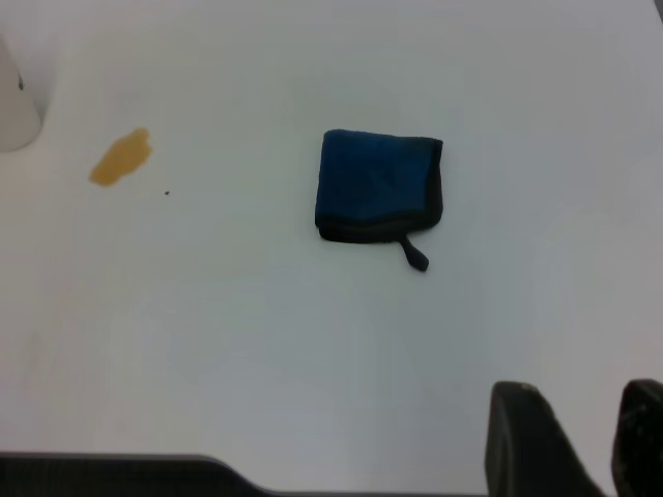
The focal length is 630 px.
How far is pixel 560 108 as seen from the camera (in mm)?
646

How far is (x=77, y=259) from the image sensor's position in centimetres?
56.8

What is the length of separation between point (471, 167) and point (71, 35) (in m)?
0.475

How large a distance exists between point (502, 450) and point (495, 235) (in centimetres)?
48.9

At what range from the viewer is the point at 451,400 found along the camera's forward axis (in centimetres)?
48.9

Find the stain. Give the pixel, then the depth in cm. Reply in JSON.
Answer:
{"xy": [120, 156], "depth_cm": 63.0}

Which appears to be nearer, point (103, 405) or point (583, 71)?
point (103, 405)

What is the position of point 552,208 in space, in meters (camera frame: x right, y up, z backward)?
(0.208, 0.042, -0.581)

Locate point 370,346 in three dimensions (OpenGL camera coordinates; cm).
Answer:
(3.6, -7.6, -51.5)

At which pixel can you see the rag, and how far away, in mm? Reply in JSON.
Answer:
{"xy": [375, 181], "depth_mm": 584}

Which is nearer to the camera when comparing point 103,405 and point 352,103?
point 103,405

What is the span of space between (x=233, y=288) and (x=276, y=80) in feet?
0.839

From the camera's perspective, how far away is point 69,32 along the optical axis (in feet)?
2.389

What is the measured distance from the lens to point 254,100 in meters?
0.665

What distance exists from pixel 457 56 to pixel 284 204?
0.267 m

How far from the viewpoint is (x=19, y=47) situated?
718mm

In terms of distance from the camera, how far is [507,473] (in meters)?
0.089

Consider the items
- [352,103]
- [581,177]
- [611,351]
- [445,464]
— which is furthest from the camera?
[352,103]

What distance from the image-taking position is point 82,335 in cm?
52.8
